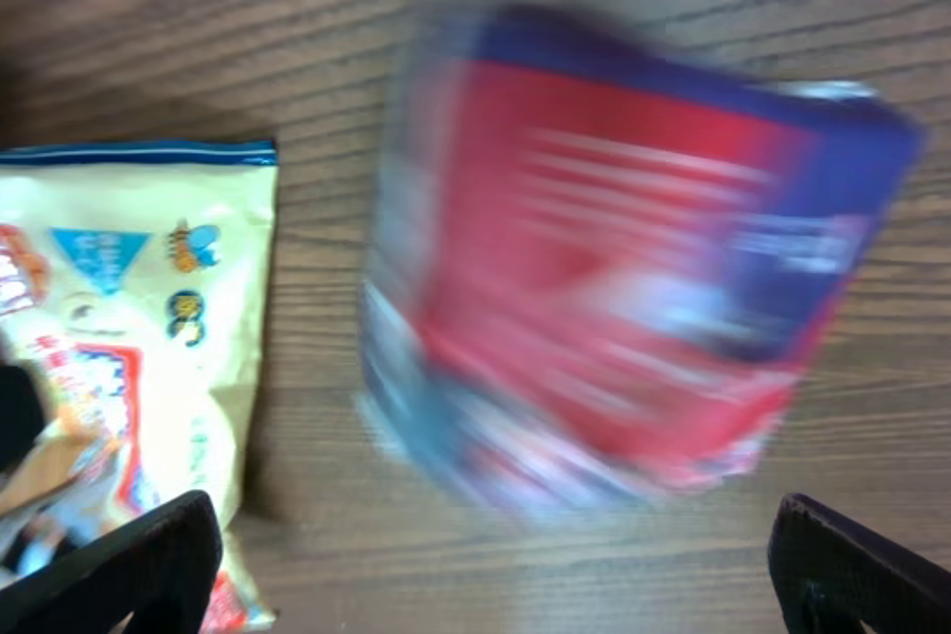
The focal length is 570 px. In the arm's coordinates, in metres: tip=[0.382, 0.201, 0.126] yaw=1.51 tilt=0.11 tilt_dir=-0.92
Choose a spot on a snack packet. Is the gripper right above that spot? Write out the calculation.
Snack packet: pixel (634, 199)
Spot straight below the gripper: (520, 258)
Gap right in the picture ≈ 0.036 m
Gap up in the picture ≈ 0.022 m
Picture right, in the arm's axes = (cos(yaw), sin(yaw)) = (cos(1.51), sin(1.51)) = (0.061, 0.998)
Picture up, in the arm's axes = (-sin(yaw), cos(yaw)) = (-0.998, 0.061)
Move = gap right × picture right + gap up × picture up = 0.036 × (0.061, 0.998) + 0.022 × (-0.998, 0.061) = (-0.020, 0.037) m
Target = tip + move = (0.382, 0.201) + (-0.020, 0.037) = (0.362, 0.238) m
Distance to move = √((-0.020)² + 0.037²) = 0.042 m
Lined up (within 0.02 m)? 0.042 ≥ 0.02, so no
